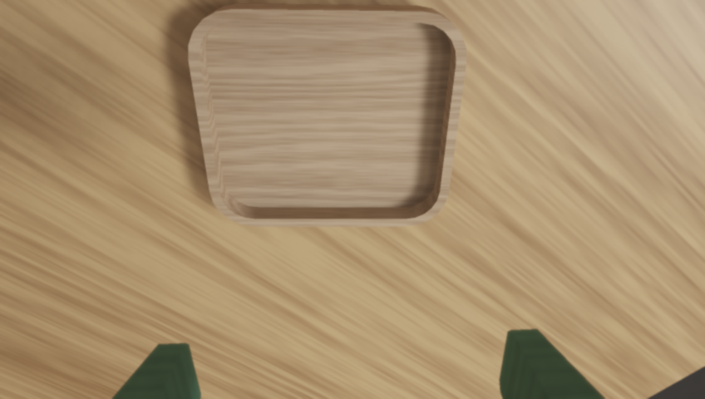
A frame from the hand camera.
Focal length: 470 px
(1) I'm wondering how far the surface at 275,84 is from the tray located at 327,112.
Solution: About 0.024 metres apart.
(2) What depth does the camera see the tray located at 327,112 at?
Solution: It's 0.200 metres away.
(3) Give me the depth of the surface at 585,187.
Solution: 0.225 metres or so.
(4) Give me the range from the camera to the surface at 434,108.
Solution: The depth is 0.200 metres.
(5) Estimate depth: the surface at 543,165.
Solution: It's roughly 0.219 metres from the lens.
